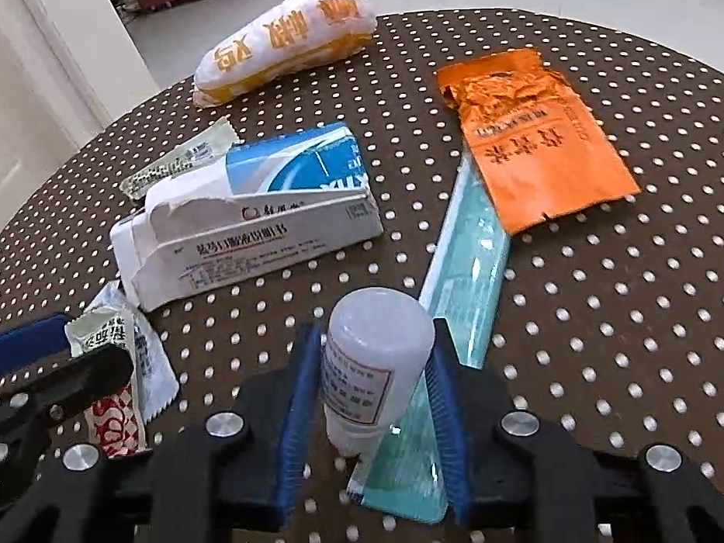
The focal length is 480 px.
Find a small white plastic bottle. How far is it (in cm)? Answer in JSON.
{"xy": [374, 365], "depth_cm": 9.6}
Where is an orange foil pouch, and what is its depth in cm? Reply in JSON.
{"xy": [540, 140], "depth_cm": 18.1}
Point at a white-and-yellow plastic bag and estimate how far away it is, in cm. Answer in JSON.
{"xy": [285, 39], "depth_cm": 26.2}
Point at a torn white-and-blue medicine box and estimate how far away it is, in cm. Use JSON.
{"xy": [254, 233], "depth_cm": 18.0}
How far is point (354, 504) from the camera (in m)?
0.122
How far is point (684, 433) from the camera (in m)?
0.107
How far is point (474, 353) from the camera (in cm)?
14.2
